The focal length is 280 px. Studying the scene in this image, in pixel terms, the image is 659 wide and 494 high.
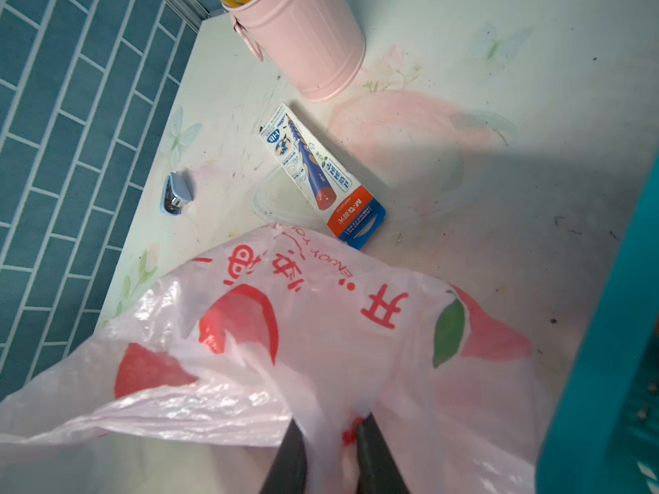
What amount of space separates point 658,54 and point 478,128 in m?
0.103

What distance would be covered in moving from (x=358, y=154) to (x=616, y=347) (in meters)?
0.236

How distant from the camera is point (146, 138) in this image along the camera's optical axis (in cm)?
56.5

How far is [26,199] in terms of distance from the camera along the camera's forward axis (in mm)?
449

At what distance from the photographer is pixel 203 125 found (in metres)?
0.456

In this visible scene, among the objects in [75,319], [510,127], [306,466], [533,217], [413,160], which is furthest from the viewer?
[75,319]

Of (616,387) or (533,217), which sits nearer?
(616,387)

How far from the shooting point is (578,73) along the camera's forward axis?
0.203m

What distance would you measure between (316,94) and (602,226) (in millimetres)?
277

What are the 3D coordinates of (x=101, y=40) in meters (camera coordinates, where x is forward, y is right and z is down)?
(0.485, -0.386, -0.326)

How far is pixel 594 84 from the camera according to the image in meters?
0.196

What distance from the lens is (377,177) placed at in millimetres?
267

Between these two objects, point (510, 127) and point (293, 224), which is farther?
point (293, 224)

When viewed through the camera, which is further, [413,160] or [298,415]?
[413,160]

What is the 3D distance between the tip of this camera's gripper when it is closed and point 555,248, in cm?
18.3

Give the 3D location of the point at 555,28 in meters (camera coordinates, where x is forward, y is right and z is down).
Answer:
(0.219, 0.171, -0.155)

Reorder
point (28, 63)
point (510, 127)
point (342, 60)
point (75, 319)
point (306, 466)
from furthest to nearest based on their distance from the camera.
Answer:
point (75, 319), point (28, 63), point (342, 60), point (510, 127), point (306, 466)

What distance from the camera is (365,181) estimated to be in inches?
10.74

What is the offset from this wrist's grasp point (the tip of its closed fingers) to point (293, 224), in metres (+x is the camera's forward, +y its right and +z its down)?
(0.216, -0.038, -0.077)

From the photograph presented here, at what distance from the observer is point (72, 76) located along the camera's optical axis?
1.527ft

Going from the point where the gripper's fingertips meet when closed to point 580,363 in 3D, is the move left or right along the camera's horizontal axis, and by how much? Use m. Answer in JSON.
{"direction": "right", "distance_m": 0.086}

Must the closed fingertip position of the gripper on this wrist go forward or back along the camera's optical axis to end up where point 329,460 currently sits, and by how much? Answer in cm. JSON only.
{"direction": "back", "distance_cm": 2.1}

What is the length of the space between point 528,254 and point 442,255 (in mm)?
55

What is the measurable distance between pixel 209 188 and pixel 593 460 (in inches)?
17.21

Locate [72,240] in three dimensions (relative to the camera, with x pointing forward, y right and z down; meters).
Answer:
(0.506, -0.468, -0.010)

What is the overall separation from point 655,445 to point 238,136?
0.465 metres

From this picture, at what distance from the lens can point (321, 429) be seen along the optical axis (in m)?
0.075
